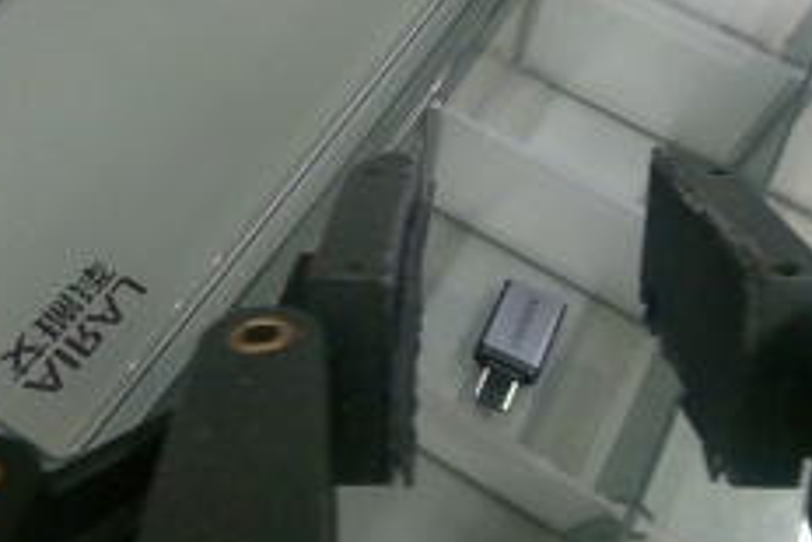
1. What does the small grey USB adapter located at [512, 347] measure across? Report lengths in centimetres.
Probably around 1.4 centimetres.
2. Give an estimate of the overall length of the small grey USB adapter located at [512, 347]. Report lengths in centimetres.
close to 2.6 centimetres
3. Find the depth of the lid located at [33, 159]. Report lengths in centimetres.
Depth: 17.7 centimetres.
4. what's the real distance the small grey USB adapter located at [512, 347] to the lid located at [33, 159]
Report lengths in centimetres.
11.9 centimetres or so.
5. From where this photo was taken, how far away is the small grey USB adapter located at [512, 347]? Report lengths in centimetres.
Looks like 15.9 centimetres.
